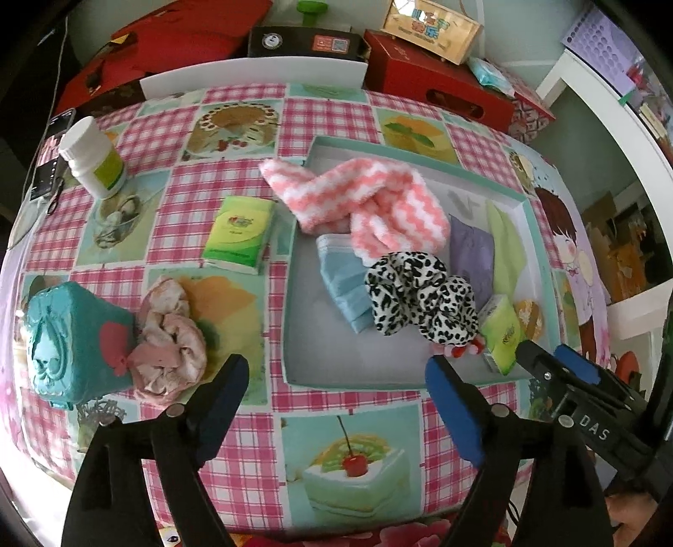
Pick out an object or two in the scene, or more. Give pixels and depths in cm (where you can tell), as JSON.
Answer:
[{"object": "pink cloth", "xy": [168, 345], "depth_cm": 16.3}, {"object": "leopard scrunchie", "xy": [421, 301], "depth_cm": 17.7}, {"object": "tray", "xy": [303, 381]}, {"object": "blue mask", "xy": [341, 290], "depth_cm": 19.0}]

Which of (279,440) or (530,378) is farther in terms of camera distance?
(530,378)

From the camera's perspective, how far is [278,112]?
0.272m

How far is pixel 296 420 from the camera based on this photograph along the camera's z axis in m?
0.181

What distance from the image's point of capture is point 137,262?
7.63 inches

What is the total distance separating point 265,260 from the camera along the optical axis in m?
0.214

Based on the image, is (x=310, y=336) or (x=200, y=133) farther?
(x=200, y=133)

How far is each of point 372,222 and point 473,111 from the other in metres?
0.476

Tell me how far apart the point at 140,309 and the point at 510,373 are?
1.158 ft

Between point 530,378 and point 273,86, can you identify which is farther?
point 273,86

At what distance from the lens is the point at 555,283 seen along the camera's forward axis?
0.268 meters

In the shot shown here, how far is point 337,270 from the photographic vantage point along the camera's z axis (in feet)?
0.635

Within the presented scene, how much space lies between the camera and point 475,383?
20.4 centimetres

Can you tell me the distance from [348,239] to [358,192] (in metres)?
0.038

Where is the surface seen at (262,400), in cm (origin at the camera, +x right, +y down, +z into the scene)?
(-5.7, 8.6, 18.2)

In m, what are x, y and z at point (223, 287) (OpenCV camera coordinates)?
(-0.093, -0.002, 0.202)

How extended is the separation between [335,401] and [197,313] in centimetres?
13.3

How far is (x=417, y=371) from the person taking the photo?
203mm
